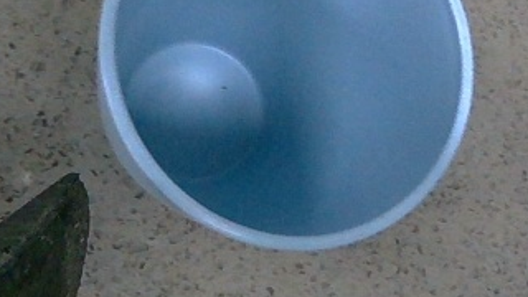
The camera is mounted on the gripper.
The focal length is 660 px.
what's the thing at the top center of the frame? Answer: a light blue cup, open end showing
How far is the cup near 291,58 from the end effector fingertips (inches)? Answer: 4
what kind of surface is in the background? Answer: a speckled beige stone-like surface
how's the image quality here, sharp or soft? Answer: It's a bit soft and grainy, with fairly dim lighting.
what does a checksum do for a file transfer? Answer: It lets the receiver check whether the data got corrupted along the way.
